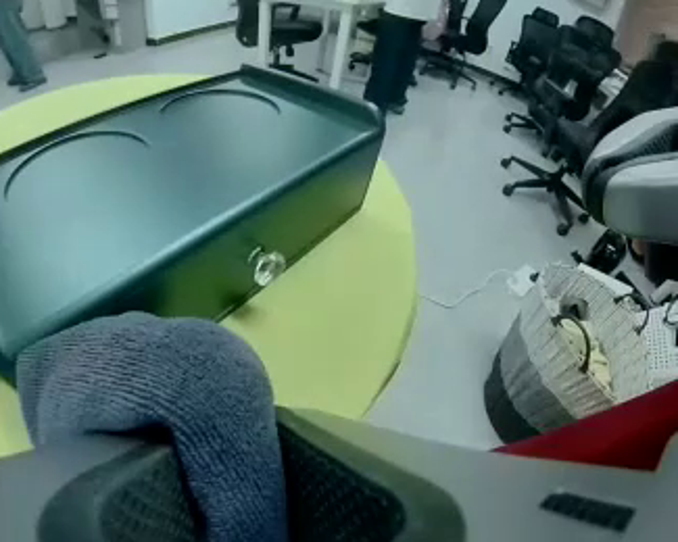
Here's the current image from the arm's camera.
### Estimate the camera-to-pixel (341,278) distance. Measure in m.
0.21 meters

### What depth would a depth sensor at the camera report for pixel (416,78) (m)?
3.19 meters

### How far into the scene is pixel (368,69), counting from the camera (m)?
2.98 meters

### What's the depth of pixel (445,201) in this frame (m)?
1.70 meters

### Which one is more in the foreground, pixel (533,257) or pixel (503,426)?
pixel (503,426)

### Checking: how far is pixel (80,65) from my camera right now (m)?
2.10 meters

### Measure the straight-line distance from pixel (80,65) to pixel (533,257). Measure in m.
4.06 meters

